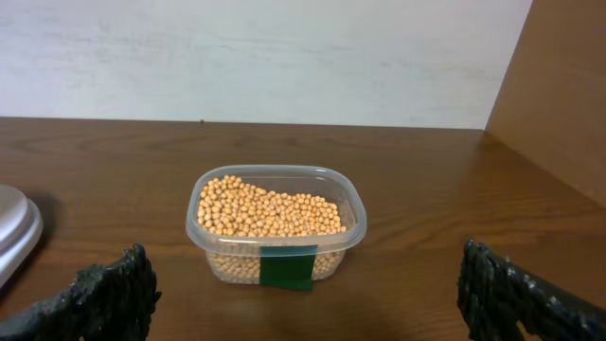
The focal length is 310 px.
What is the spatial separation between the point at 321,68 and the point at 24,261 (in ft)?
1.640

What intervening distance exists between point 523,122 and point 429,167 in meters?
0.253

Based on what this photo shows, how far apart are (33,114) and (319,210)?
21.53 inches

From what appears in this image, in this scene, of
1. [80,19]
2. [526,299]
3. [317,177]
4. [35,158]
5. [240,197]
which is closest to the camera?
[526,299]

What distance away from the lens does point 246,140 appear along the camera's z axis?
1.777 feet

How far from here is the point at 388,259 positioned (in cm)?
33.2

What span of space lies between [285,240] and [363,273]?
11.3cm

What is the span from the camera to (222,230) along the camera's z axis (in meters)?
0.251

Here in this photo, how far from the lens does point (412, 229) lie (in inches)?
14.92

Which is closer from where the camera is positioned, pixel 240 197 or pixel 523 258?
pixel 240 197

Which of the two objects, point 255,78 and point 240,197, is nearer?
point 240,197

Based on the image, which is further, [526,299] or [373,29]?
[373,29]

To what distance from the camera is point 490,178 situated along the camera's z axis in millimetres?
512

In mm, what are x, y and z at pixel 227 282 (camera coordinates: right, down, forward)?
(-67, 105, 282)

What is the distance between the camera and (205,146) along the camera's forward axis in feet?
1.675

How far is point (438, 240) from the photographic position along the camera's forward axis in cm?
36.6

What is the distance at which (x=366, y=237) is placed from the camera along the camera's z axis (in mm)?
359

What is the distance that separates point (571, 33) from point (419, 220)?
44.0cm

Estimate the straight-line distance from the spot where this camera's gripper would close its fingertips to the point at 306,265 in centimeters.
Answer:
17.8

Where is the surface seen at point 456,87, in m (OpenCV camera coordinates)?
(0.331, -0.172, 0.646)

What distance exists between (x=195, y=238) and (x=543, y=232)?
0.432m

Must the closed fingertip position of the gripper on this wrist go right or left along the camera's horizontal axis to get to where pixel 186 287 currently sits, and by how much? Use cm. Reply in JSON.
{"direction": "left", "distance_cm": 10.3}

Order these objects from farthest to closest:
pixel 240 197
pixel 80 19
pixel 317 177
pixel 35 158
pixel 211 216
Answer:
1. pixel 80 19
2. pixel 35 158
3. pixel 317 177
4. pixel 240 197
5. pixel 211 216

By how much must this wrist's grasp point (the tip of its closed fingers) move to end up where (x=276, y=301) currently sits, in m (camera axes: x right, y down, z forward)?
(-0.021, 0.084, 0.179)

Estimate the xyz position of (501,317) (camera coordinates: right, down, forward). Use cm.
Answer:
(4.6, 3.4, 6.9)

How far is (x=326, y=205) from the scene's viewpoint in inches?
13.03

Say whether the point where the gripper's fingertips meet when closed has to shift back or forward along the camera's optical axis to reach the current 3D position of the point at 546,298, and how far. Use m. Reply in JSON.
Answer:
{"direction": "back", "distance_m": 0.033}
